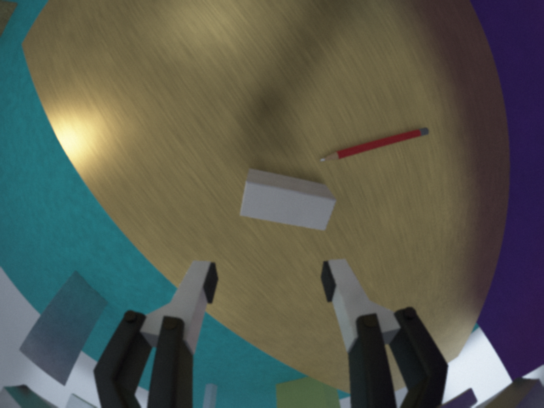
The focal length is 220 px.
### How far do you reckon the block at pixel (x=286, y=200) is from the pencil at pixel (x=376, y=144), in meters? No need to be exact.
0.09 meters

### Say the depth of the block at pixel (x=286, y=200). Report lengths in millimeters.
153 millimeters

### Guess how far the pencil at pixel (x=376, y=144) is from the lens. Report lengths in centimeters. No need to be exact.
16 centimeters

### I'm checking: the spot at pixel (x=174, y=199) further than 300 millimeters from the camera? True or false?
false

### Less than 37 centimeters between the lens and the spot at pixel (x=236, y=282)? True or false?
true

